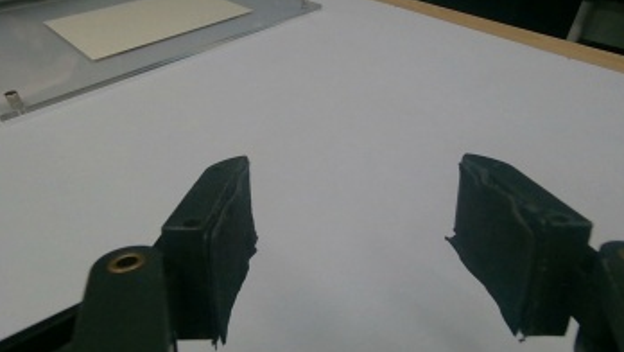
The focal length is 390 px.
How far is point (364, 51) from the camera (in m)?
0.375
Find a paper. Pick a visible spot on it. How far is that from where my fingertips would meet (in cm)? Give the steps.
Where the fingertips would meet: at (351, 180), depth ≈ 11.2 cm
Paper: at (110, 29), depth ≈ 40.5 cm
Forward = object depth - fingertip depth = 40.5 - 11.2 = 29.3 cm
Right of the fingertips ≈ -22.8 cm
Down from the fingertips ≈ -14.0 cm
Straight-line distance = sqrt(forward^2 + right^2 + down^2) = sqrt(29.3^2 + (-22.8)^2 + (-14.0)^2) = 39.7 cm
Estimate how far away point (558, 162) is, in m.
0.250
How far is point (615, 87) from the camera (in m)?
0.330
